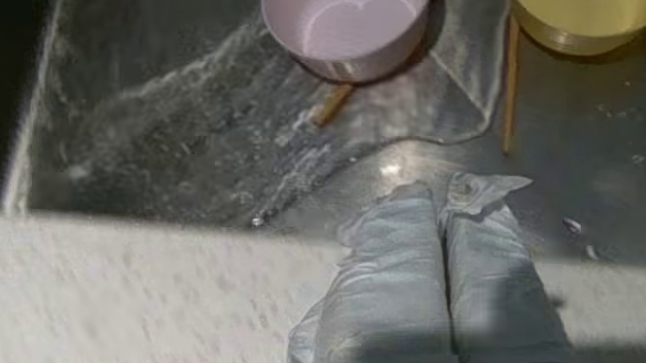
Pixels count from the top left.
**Question:** From the camera, how far is pixel x=534, y=201?
Options: 233 millimeters | 488 millimeters | 111 millimeters | 53 millimeters
**Answer:** 488 millimeters

**Question:** Camera-wise, pixel x=532, y=50 or pixel x=61, y=232, which is closer?
Options: pixel x=532, y=50 | pixel x=61, y=232
**Answer:** pixel x=61, y=232

**Question:** If I drew a straight line from pixel x=409, y=135 to pixel x=534, y=201, how long would it be?
Options: 197 millimeters | 25 millimeters | 99 millimeters | 49 millimeters
**Answer:** 99 millimeters

**Question:** How much distance separates the camera from pixel x=174, y=193?
Options: 3296 millimeters | 536 millimeters | 1799 millimeters | 982 millimeters
**Answer:** 536 millimeters

